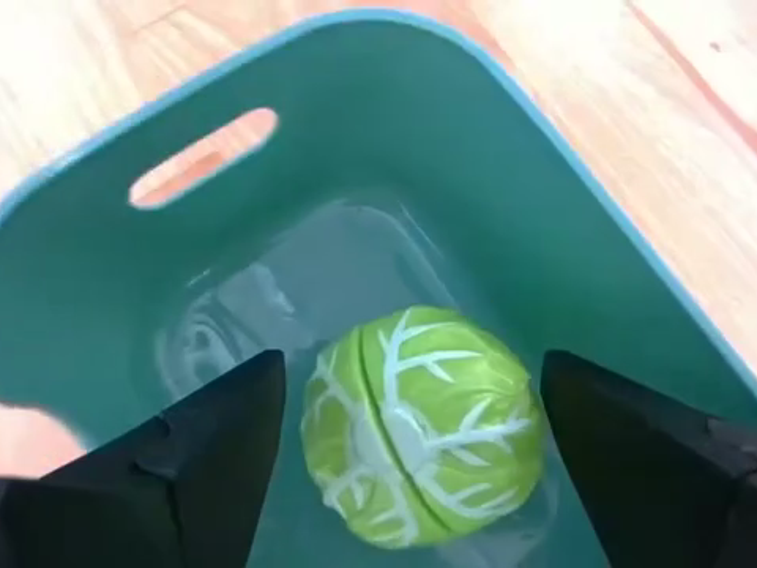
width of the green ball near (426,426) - 5.0 cm
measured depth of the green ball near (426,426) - 9.8 cm
